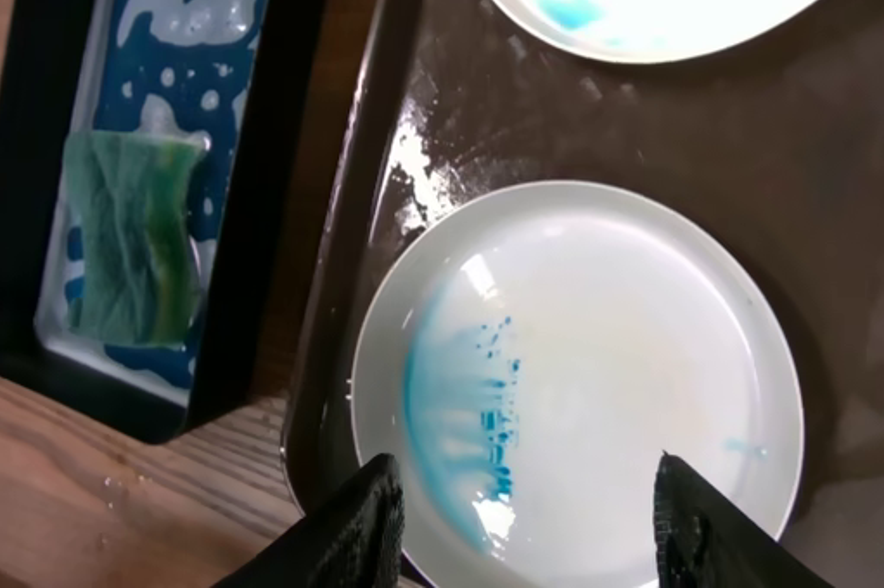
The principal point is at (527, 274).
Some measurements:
- In the camera frame (x right, y down, z forward), what are the coordinates of the sponge if the origin is placed at the point where the gripper's fingertips meet? Use m.
= (-0.208, -0.056, 0.201)
